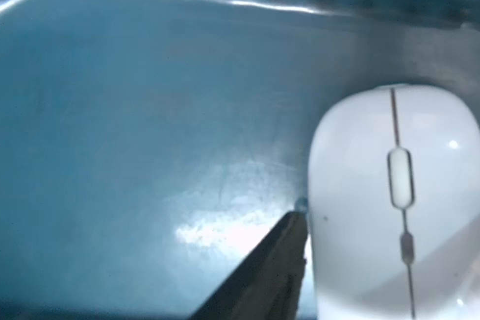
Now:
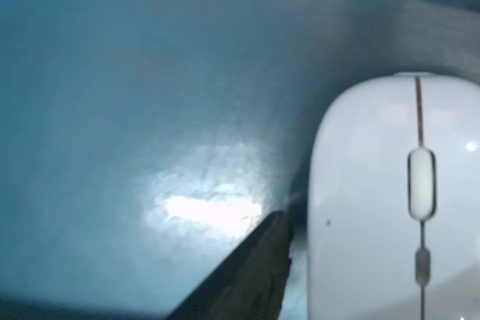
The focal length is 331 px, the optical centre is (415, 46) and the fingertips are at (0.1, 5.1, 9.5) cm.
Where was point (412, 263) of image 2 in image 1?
[398, 246]
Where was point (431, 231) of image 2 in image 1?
[412, 217]
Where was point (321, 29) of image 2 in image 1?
[310, 56]
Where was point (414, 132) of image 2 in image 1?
[391, 135]
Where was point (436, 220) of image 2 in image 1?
[415, 207]
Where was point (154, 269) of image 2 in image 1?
[186, 275]
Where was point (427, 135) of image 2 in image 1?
[402, 137]
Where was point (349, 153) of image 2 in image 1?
[338, 158]
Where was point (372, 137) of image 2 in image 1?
[356, 143]
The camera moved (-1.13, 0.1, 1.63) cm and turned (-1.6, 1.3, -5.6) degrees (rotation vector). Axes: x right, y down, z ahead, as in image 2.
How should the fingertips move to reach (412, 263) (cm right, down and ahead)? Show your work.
In image 1: (398, 246)
Lens distortion: small
With the camera's turn undone = (398, 246) rotated by (1.6, -1.3, 5.6) degrees = (372, 231)
Disparity in x = 372 - 412 = -40 px
Pixels from centre = 372 - 415 = -43 px
Depth = (focal length * move right - pixels from centre * move ahead) / disparity = (331 * (-1.13) - (-43) * 1.63) / (-40) = (-374.03 - (-70.09)) / (-40) = -303.94 / (-40) = 7.6 cm
Right of the camera: about -0.1 cm
Down from the camera: about 4.6 cm
Offset = (right, down, depth) - fingertips = (-0.1, 4.6, 7.6) - (0.1, 5.1, 9.5) = (-0.2, -0.5, -1.9) cm
If I closed now, would that point be between the fingertips? maybe
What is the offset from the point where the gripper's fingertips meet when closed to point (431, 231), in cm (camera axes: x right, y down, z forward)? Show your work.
In image 1: (412, 217)
Lens distortion: small
With the camera's turn undone = (412, 217) rotated by (1.6, -1.3, 5.6) degrees = (389, 204)
Disparity in x = 389 - 431 = -42 px
Pixels from centre = 389 - 415 = -26 px
Depth = (focal length * move right - pixels from centre * move ahead) / disparity = (331 * (-1.13) - (-26) * 1.63) / (-42) = (-374.03 - (-42.38)) / (-42) = -331.65 / (-42) = 7.9 cm
Right of the camera: about 0.4 cm
Down from the camera: about 4.1 cm
Offset = (right, down, depth) - fingertips = (0.4, 4.1, 7.9) - (0.1, 5.1, 9.5) = (0.3, -1.0, -1.6) cm
If I closed now, would that point be between the fingertips? maybe
